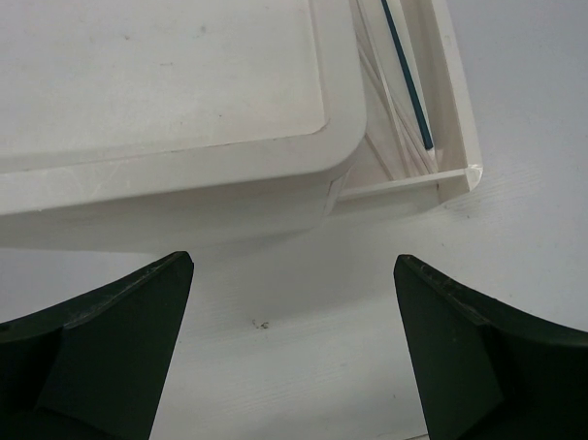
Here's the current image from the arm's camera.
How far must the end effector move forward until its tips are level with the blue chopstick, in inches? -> Approximately 9.1 inches
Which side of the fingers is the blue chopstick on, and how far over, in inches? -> Right: 5.0 inches
